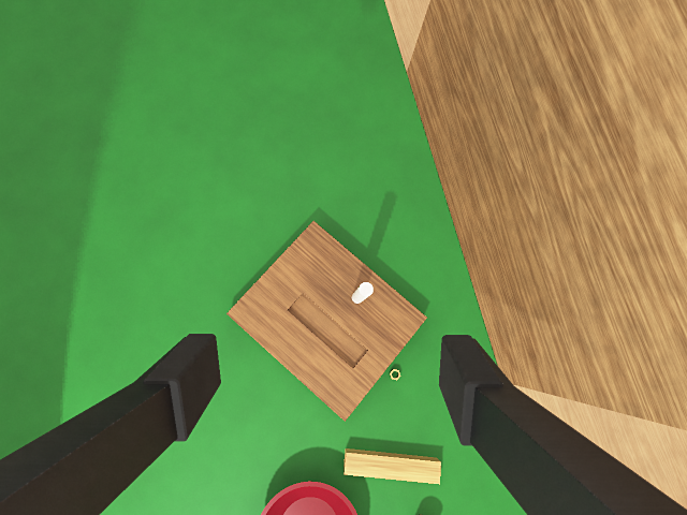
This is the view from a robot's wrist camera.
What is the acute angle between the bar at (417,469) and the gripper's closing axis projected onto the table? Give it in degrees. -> 6°
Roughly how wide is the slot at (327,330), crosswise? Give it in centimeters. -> 2 centimetres
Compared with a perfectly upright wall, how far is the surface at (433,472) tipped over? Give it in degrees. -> 90°
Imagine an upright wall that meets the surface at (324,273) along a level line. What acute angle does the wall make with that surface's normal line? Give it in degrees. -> 0°
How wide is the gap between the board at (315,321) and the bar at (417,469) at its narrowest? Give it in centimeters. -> 3 centimetres
